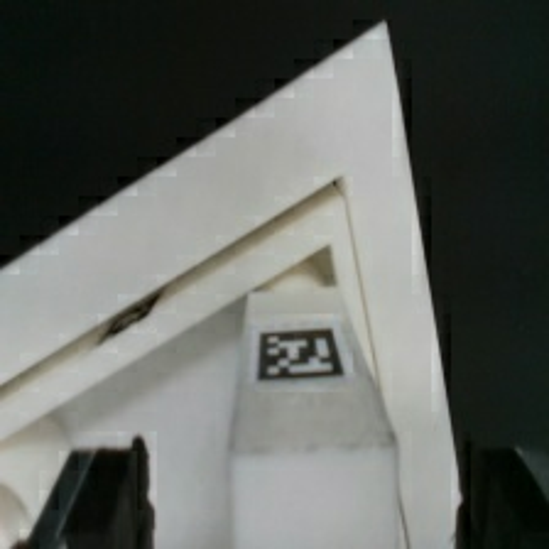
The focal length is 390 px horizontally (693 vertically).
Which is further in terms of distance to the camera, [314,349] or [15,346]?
[15,346]

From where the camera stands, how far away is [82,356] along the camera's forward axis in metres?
0.13

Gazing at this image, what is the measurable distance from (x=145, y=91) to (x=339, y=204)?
7.8cm

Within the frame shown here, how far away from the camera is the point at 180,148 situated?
149 mm

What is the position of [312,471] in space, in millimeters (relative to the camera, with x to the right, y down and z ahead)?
(6, 21, 71)

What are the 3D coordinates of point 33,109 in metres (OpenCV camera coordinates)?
(-0.093, -0.034, 0.147)

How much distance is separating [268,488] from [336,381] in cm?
2.4

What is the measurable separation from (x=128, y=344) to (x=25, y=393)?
38mm

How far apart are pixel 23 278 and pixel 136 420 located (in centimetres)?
5.4

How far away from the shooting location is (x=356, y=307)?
0.13 metres

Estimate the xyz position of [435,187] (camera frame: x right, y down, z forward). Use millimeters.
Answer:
(61, -18, 150)

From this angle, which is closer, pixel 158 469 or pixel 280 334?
pixel 280 334

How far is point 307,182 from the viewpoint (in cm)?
12.2

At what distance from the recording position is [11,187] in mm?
151

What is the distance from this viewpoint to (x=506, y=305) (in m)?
0.16

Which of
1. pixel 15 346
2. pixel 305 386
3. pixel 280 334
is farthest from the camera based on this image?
pixel 15 346

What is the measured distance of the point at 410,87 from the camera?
5.72 inches

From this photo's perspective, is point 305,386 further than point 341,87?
No

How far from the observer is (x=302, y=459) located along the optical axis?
0.233 feet

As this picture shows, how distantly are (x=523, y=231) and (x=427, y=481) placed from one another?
68 millimetres

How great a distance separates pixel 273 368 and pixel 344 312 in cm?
2.9

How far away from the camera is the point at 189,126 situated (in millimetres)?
148

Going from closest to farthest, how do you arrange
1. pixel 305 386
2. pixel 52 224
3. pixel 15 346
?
pixel 305 386, pixel 15 346, pixel 52 224
